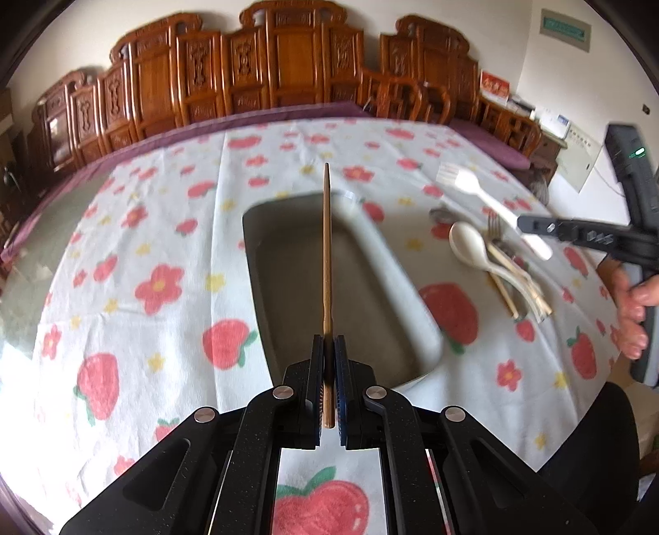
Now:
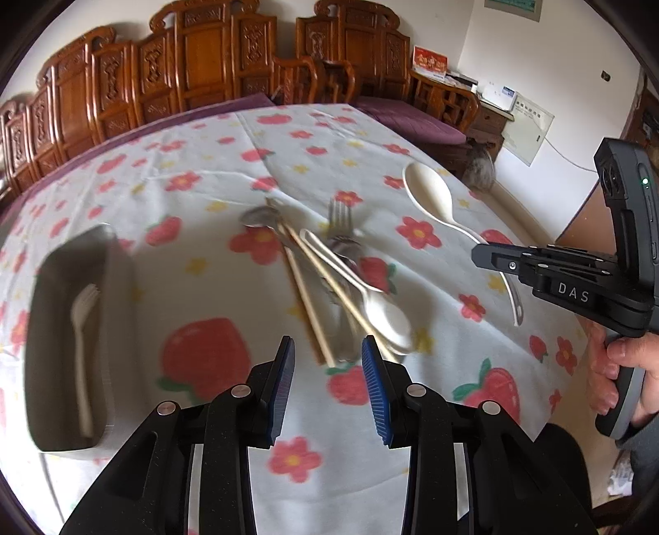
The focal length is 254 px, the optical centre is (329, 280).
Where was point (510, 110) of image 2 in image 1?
[564, 138]
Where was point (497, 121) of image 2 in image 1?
[552, 148]
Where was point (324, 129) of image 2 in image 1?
[445, 150]
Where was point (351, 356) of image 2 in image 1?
[523, 312]
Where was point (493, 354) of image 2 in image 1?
[580, 324]
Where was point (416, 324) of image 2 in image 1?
[545, 299]
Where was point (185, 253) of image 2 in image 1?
[399, 233]
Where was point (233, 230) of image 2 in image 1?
[429, 222]
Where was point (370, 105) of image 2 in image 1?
[454, 126]
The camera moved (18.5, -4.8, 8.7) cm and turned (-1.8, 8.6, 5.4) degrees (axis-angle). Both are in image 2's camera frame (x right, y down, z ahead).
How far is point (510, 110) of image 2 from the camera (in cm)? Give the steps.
Same point in image 1: (564, 138)
Lens distortion: too large to triangulate
Estimated depth: about 102.7 cm
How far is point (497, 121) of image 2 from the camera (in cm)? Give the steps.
Same point in image 1: (552, 148)
Lens distortion: too large to triangulate
Estimated depth: about 108.1 cm
